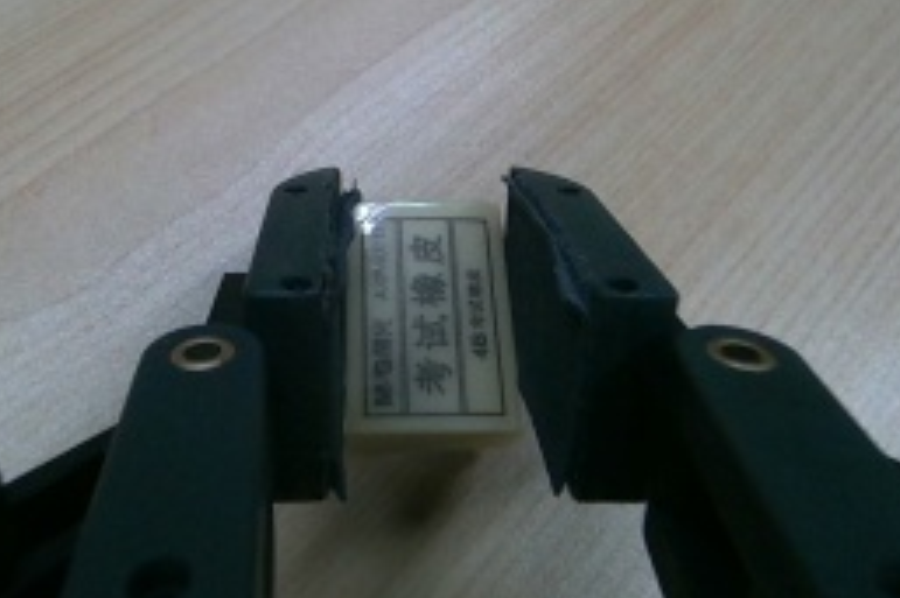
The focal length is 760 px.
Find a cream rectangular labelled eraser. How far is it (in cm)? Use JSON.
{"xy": [428, 379], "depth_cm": 8.8}
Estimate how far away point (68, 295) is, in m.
0.12
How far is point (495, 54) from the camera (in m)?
0.14
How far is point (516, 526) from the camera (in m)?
0.10
